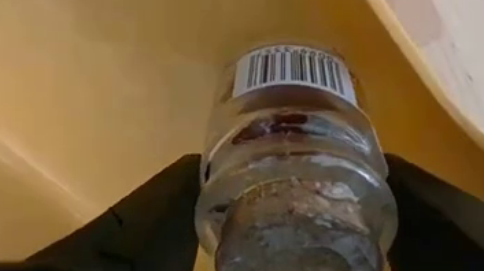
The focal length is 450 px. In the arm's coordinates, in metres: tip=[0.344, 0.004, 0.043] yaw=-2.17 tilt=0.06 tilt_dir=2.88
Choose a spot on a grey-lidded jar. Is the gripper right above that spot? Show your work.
Grey-lidded jar: pixel (296, 205)
Where the gripper would land: (290, 169)
Offset right in the image ≈ -0.003 m
Offset up in the image ≈ 0.015 m, ignoring height (the point only appears below the landing spot because of the viewpoint)
Image right, in the arm's axes = (cos(yaw), sin(yaw)) = (cos(-2.17), sin(-2.17)) = (-0.564, -0.826)
Image up, in the arm's axes = (-sin(yaw), cos(yaw)) = (0.826, -0.564)
Move = offset right × image right + offset up × image up = -0.003 × (-0.564, -0.826) + 0.015 × (0.826, -0.564) = (0.014, -0.006) m
Target = tip + move = (0.344, 0.004) + (0.014, -0.006) = (0.358, -0.002) m
Length of the move = √(0.014² + (-0.006)²) = 0.015 m
Lined up (within 0.02 m)? 0.015 < 0.02, so yes
